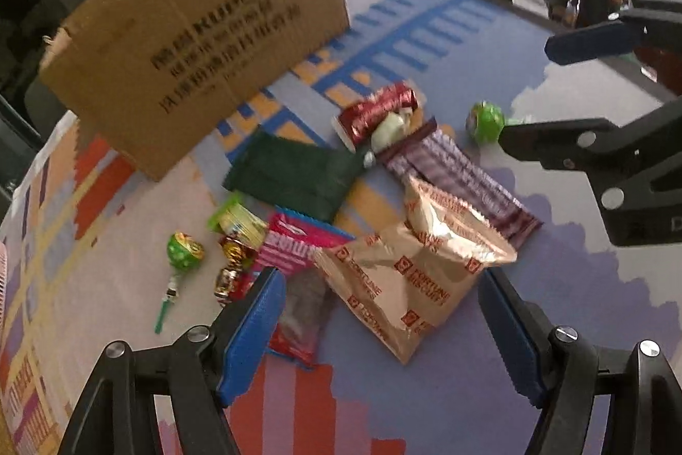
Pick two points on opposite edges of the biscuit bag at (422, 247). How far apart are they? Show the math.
Physical size ≈ 7.7 cm
Endpoints: (354, 313), (468, 204)
Size in the image = √((468 − 354)² + (313 − 204)²) = 158 px
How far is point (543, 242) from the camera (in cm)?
15.8
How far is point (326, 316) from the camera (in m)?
0.16
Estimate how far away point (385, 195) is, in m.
0.19
